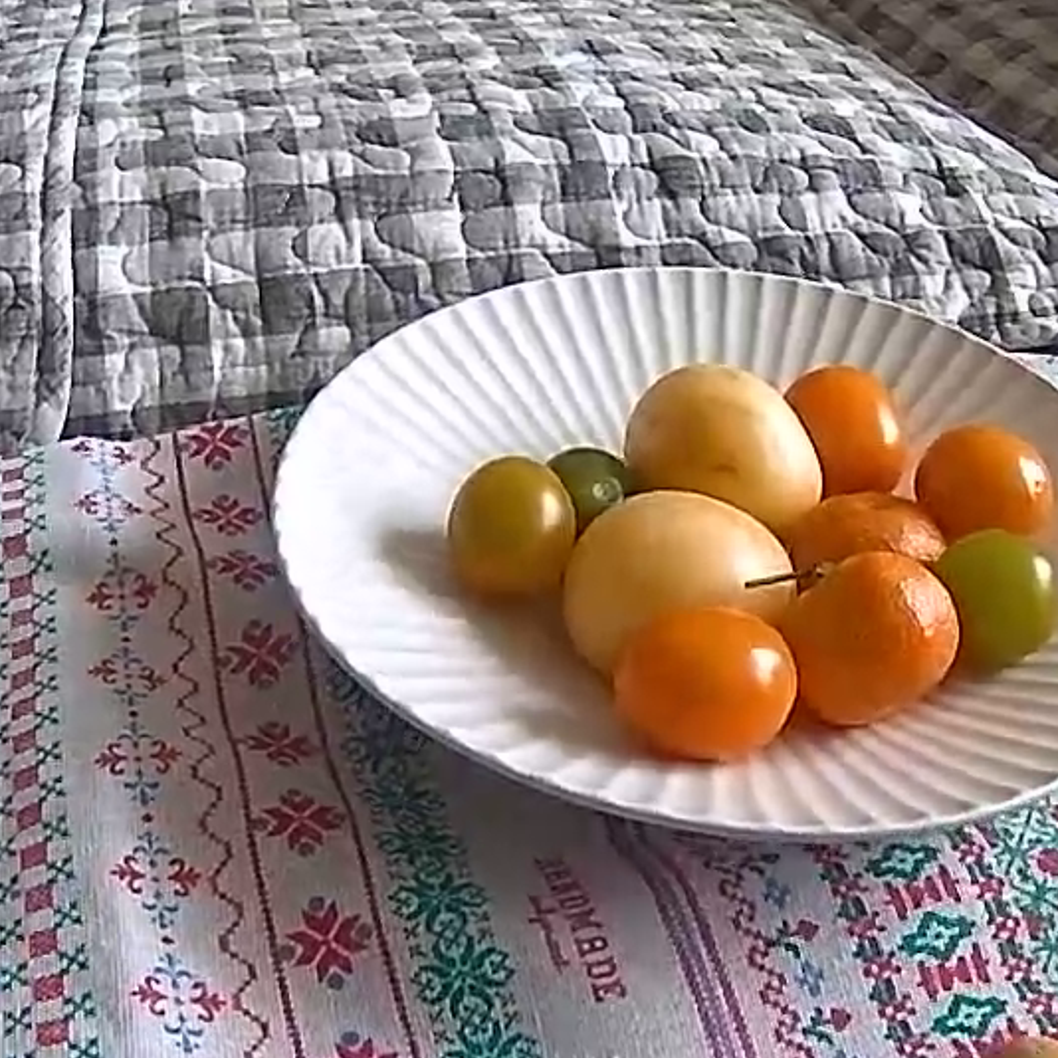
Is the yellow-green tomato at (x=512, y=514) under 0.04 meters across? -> yes
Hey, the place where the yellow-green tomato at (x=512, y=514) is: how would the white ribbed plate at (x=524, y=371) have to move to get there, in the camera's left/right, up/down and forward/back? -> 0.004 meters left; 0.048 meters down; 0.063 meters back
